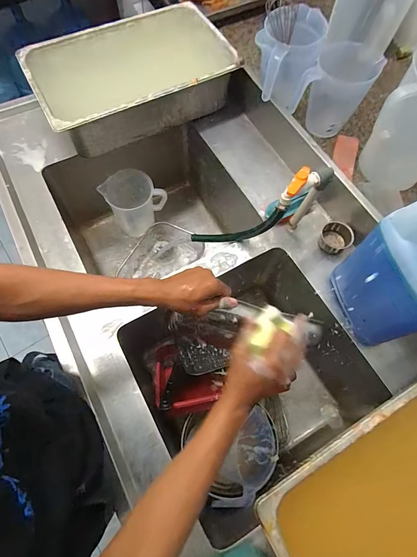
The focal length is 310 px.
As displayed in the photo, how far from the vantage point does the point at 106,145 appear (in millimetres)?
849

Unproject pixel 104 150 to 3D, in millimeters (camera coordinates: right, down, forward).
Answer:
(-291, -358, 859)

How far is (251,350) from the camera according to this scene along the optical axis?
472 mm

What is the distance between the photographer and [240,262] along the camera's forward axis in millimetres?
744

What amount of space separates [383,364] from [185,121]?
81.8 cm

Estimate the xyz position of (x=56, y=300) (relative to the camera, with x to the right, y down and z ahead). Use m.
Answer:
(-0.207, 0.031, 0.419)

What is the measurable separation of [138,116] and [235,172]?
295mm

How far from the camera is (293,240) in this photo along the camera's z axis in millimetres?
770

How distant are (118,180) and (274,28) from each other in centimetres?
56.0

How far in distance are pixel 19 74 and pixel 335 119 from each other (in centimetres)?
162.5

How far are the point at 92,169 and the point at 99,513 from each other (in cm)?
83.0

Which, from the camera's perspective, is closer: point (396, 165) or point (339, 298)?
point (339, 298)

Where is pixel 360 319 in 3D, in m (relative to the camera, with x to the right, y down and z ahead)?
(0.314, 0.084, 0.634)

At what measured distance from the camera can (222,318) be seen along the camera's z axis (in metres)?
0.530

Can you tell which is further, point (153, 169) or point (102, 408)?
point (153, 169)

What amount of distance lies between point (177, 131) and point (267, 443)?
0.866 meters

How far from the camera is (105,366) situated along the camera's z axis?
641 mm

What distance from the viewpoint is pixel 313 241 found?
775mm

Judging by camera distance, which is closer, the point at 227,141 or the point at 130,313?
the point at 130,313

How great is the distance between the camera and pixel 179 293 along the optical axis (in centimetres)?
47.0

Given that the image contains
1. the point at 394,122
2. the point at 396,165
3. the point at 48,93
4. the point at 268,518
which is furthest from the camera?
the point at 48,93

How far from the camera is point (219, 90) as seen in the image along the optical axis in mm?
844

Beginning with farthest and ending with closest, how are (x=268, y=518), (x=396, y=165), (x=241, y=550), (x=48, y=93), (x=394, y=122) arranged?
(x=48, y=93)
(x=396, y=165)
(x=394, y=122)
(x=241, y=550)
(x=268, y=518)
